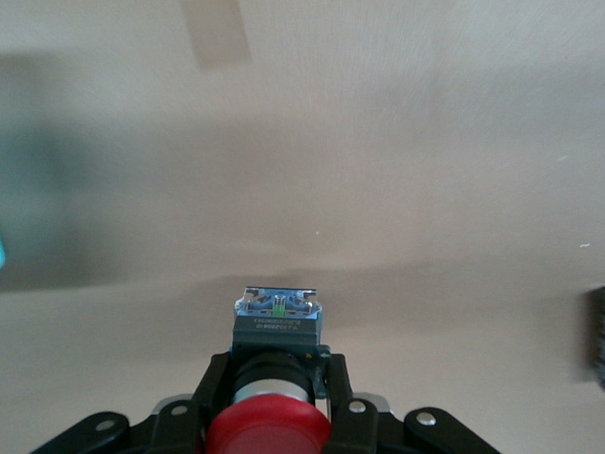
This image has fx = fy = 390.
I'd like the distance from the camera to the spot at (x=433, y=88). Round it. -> It's roughly 18 cm from the lens.
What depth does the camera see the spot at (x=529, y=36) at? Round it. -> Close to 17 cm.
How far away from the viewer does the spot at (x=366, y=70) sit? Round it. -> It's roughly 17 cm from the lens.
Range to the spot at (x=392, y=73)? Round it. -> 17 cm or so.
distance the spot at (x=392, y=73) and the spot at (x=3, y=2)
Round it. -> Roughly 16 cm in a straight line.
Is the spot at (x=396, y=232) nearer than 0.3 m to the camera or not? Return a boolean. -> True
